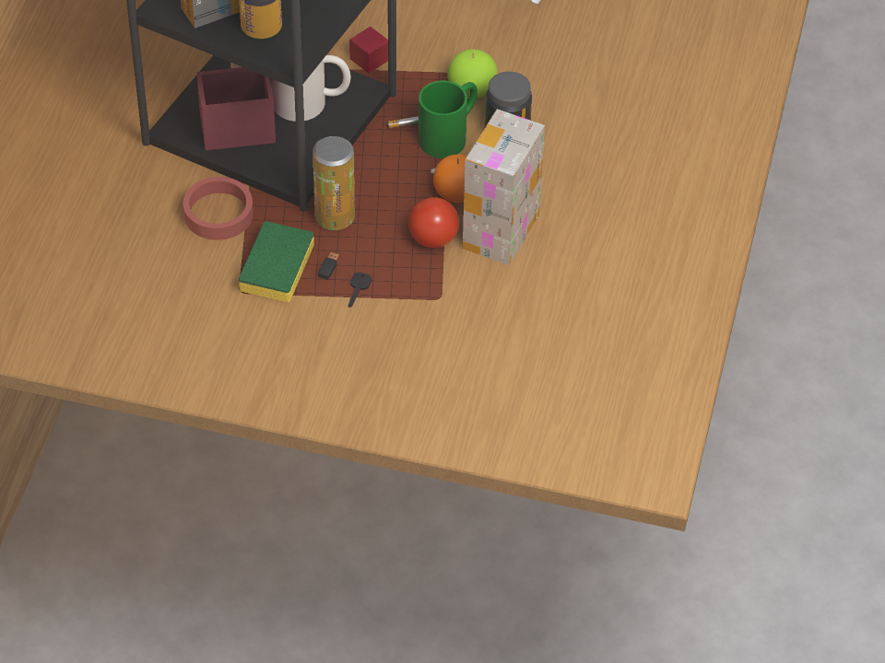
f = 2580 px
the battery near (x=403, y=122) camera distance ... 3.54 m.
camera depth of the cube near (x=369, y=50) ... 3.58 m.
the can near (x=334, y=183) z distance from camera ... 3.34 m.
